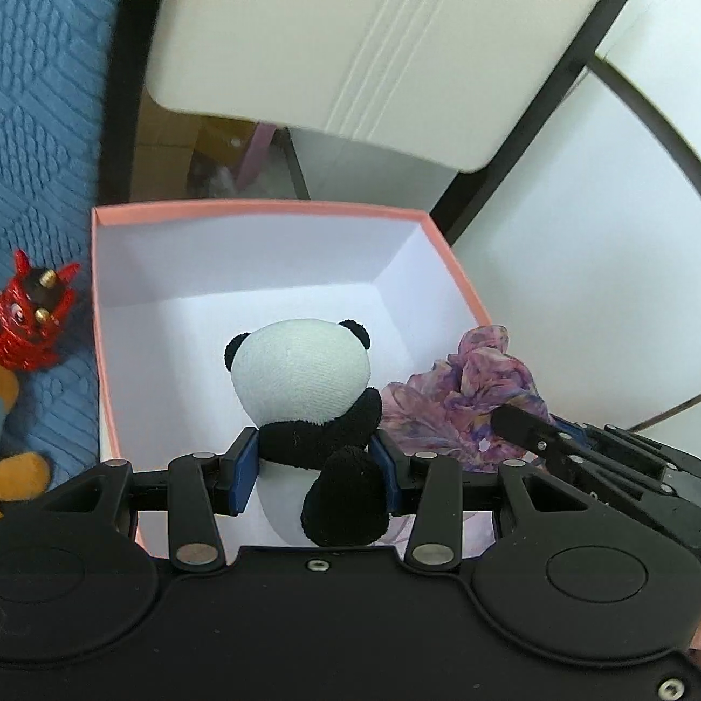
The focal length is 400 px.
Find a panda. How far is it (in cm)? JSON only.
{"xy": [299, 376], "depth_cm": 12.6}
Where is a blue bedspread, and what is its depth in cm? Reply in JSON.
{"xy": [0, 139], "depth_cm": 19.1}
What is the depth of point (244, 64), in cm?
21.9
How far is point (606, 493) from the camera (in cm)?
11.7
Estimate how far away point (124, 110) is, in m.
0.215
